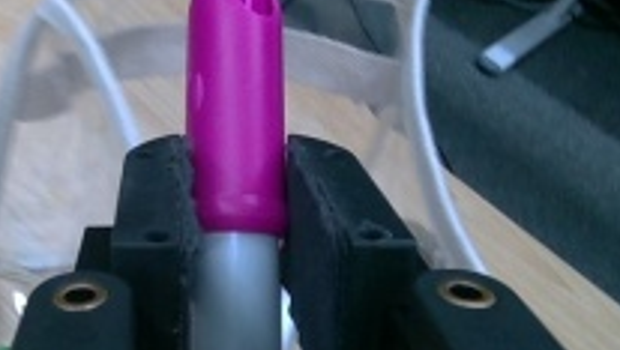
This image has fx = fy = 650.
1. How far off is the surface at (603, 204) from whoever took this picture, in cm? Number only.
154.6
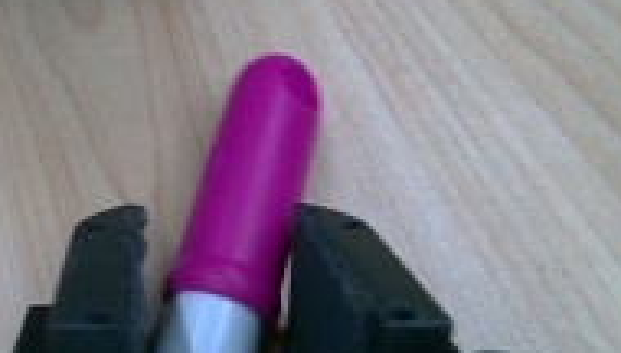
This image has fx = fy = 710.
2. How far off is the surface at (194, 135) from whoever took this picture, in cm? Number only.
12.8
